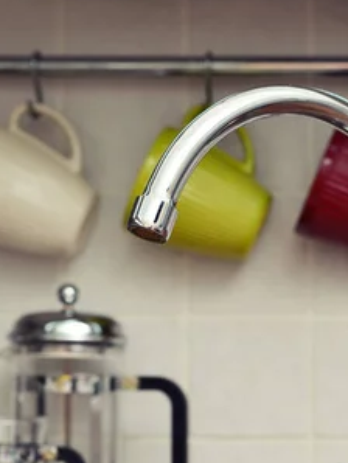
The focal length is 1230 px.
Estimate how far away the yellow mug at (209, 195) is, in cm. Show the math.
Edge pixels: (127, 199), (271, 198)
Physical size: about 13.9 cm
Apparent size = sqrt((271 - 127)^2 + (199 - 198)^2) = 144 px
Depth = focal length * physical size / apparent size = 1230 * 13.9 / 144 = 118.7 cm
